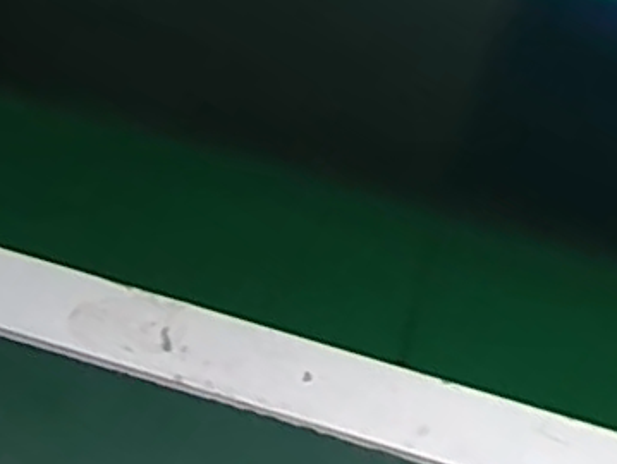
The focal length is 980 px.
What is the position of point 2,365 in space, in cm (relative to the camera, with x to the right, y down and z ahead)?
(-13.9, 6.0, 44.3)

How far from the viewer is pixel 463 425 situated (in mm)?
438

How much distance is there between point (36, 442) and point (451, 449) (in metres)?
0.18

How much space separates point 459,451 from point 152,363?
14.0 centimetres

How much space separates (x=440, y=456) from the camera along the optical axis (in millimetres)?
428

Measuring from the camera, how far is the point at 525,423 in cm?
44.9

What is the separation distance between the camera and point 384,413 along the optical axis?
0.43 metres

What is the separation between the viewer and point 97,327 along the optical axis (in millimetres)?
441

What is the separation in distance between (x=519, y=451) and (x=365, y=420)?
0.07m

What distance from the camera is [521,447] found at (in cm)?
44.0

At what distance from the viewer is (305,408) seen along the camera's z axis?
43.0 centimetres

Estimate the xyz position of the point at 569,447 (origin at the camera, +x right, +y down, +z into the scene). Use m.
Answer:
(0.117, 0.097, 0.449)

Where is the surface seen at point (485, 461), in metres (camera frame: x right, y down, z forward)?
(0.077, 0.100, 0.431)

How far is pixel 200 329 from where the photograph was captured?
447mm

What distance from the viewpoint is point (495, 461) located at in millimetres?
433
